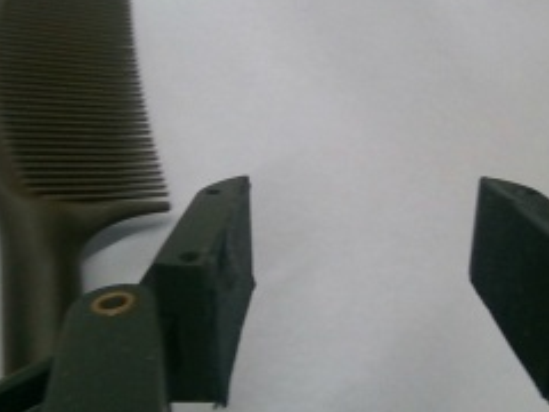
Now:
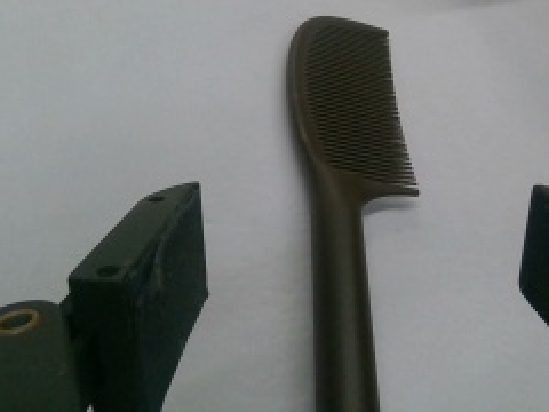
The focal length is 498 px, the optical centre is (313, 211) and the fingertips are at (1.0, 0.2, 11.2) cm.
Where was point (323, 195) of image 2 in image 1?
[16, 243]
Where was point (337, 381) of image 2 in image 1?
out of view
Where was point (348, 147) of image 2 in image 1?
[60, 159]
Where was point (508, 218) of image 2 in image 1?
[297, 214]
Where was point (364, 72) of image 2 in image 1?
[89, 40]
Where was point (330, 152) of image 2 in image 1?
[29, 171]
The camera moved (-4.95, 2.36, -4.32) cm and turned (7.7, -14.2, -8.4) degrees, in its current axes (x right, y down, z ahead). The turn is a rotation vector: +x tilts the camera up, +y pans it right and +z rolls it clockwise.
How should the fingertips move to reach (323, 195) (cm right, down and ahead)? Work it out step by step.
Match in image 1: (16, 243)
Lens distortion: small
With the camera's turn undone = (16, 243) rotated by (-7.7, 14.2, 8.4) degrees = (156, 273)
Parallax in x = 156 - 323 = -167 px
Pixels from centre = 156 - 313 = -157 px
Depth = (focal length * move right - pixels from centre * move ahead) / parallax = (498 * (-4.95) - (-157) * (-4.32)) / (-167) = (-2465.1 - 678.24) / (-167) = -3143.34 / (-167) = 18.8 cm
Right of the camera = (x - centre x) * depth / focal length = (323 - 313) * 18.8 / 498 = 0.4 cm
Down from the camera = (y - centre y) * depth / focal length = (195 - 211) * 18.8 / 498 = -0.6 cm
Offset = (right, down, depth) - fingertips = (0.4, -0.6, 18.8) - (1.0, 0.2, 11.2) = (-0.6, -0.8, 7.6) cm
If I closed now, would that point be between the fingertips? no
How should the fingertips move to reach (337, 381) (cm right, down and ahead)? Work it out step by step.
Match in image 1: out of view, so can't triangulate
Depth ~ 15.2 cm
Right of the camera = (x - centre x) * depth / focal length = (337 - 313) * 15.2 / 498 = 0.7 cm
Down from the camera = (y - centre y) * depth / focal length = (381 - 211) * 15.2 / 498 = 5.2 cm
Offset = (right, down, depth) - fingertips = (0.7, 5.2, 15.2) - (1.0, 0.2, 11.2) = (-0.3, 5.0, 4.0) cm
If I closed now, would that point be between the fingertips? no
